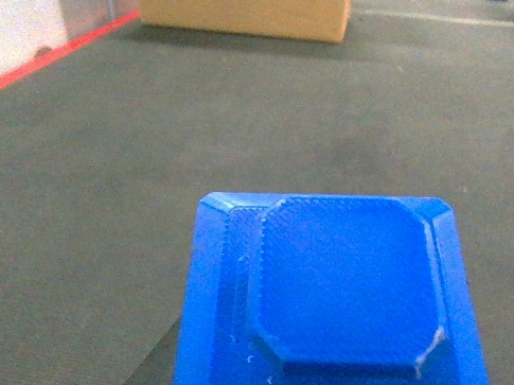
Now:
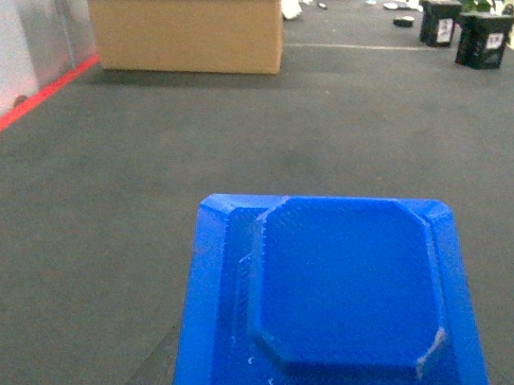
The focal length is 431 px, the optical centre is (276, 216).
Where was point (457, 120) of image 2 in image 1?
out of view
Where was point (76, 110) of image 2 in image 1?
[100, 69]
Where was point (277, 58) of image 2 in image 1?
[341, 24]
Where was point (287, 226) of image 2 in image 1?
moved
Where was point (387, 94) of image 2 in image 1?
[475, 77]
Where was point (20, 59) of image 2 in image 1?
[45, 6]
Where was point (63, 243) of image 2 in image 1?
[25, 240]
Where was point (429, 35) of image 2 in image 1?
out of view
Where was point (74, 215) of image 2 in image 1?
[53, 202]
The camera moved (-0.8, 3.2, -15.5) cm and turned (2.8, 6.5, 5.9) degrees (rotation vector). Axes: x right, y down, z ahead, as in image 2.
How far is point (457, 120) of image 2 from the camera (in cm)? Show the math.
Match in image 1: out of view, so can't triangulate
Depth ~ 86.6 cm
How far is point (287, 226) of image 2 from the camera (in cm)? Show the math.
Match in image 1: it moved, so can't triangulate
Depth ~ 7.0 cm
